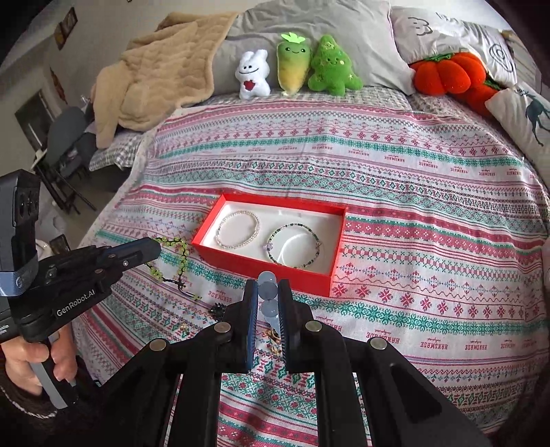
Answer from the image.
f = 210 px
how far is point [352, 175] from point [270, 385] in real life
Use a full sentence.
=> The Euclidean distance from point [270, 385] to point [352, 175] measures 327 mm.
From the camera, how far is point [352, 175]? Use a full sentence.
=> The distance between the lens and point [352, 175] is 324 mm.
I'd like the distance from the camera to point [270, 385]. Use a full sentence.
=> The camera sees point [270, 385] at a depth of 188 mm.
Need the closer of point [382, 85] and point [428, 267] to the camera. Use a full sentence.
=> Looking at point [382, 85] and point [428, 267], the camera sits closer to point [428, 267].
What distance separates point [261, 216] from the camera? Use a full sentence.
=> Point [261, 216] lies at roughly 290 mm from the camera.
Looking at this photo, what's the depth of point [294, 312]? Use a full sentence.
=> The depth at point [294, 312] is 86 mm.
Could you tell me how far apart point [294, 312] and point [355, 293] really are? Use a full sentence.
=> The distance separating point [294, 312] and point [355, 293] is roughly 172 mm.
